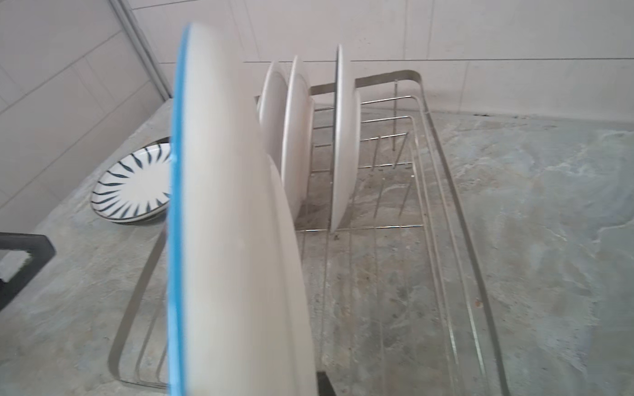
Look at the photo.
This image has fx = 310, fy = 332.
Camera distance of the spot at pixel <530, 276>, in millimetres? approx. 358 millimetres
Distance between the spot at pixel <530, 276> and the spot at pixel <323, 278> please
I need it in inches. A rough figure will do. approx. 9 inches
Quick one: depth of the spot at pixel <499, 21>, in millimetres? approx. 478 millimetres
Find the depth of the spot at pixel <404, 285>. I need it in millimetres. approx. 370 millimetres
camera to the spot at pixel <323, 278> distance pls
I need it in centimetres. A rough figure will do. approx. 39 centimetres
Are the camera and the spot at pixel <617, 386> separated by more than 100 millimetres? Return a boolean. true
